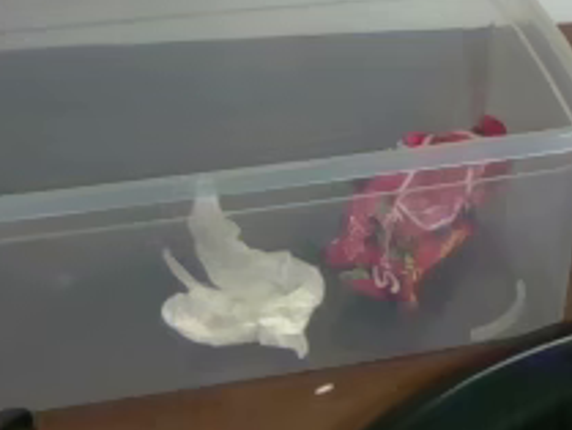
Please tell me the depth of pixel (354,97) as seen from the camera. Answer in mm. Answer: 463 mm
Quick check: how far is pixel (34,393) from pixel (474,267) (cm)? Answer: 16.2 cm
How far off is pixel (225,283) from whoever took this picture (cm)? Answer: 31.6 cm
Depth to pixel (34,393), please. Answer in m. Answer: 0.347 m
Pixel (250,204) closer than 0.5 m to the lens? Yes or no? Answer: yes
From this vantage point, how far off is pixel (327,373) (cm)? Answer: 34.7 cm
